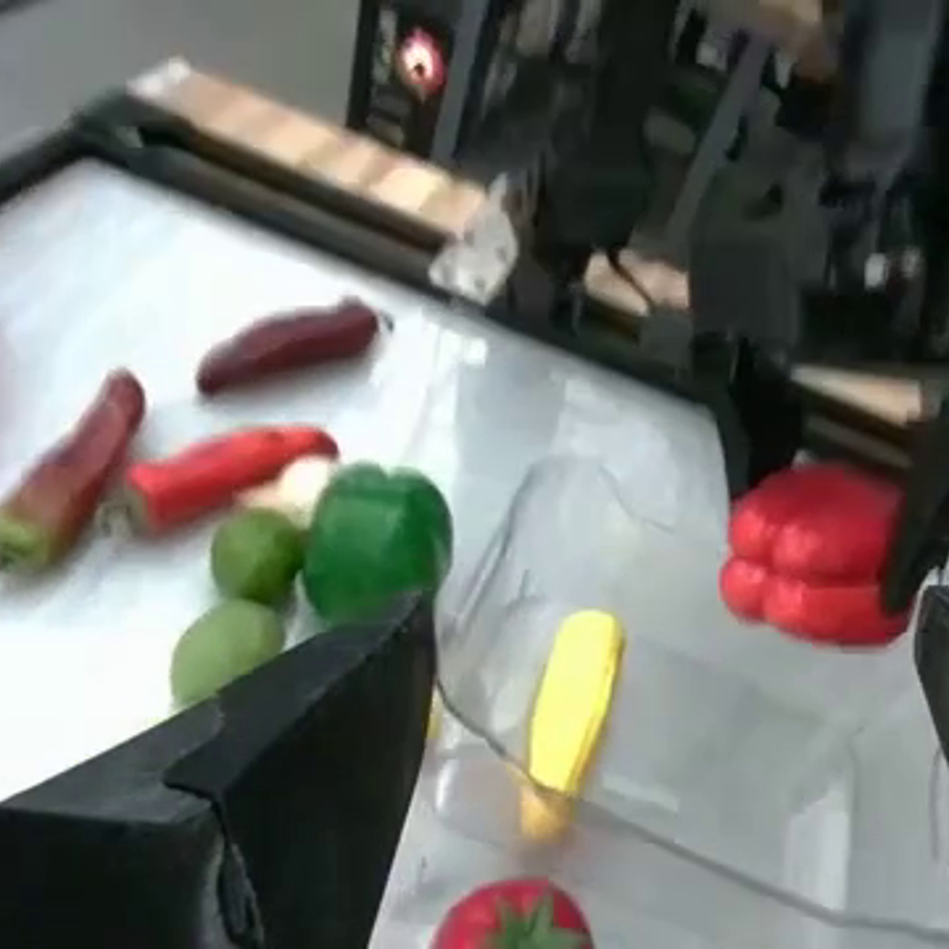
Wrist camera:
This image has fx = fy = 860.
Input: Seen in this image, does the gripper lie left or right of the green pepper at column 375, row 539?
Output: Right.
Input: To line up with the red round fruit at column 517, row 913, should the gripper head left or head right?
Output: Left.
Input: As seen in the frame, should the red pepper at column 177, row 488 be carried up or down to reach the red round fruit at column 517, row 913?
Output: Down.
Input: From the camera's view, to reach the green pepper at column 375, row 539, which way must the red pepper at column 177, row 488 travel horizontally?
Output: Right.
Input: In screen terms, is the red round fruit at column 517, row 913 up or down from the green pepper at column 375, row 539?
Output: Down.
